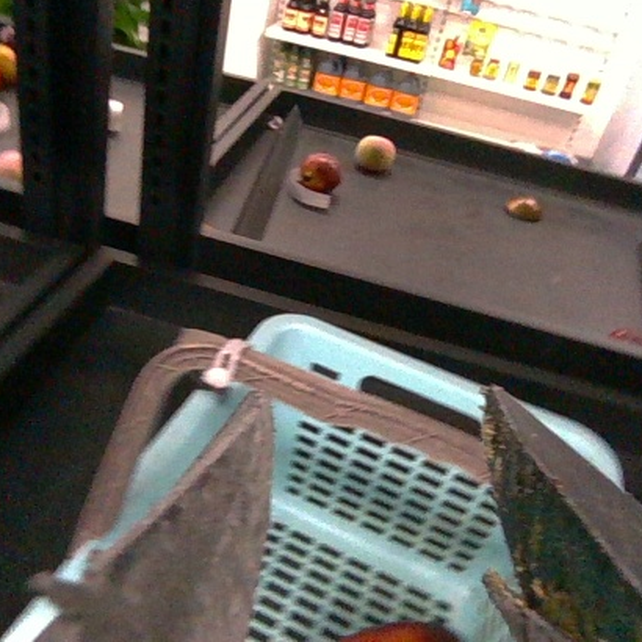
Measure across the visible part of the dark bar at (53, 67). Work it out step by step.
Physical size ~ 9.7 cm
Edge pixels: (19, 67), (110, 67)
Apparent size = 110 - 19 = 91 px
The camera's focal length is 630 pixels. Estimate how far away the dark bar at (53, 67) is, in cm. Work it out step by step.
Distance from the camera = focal length * physical size / apparent size = 630 * 9.7 / 91 = 67.2 cm
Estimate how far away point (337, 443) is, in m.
0.53
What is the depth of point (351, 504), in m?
0.55
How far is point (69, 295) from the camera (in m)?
0.71
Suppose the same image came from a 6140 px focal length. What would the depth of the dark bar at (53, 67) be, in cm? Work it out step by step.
Distance from the camera = focal length * physical size / apparent size = 6140 * 9.7 / 91 = 654.5 cm
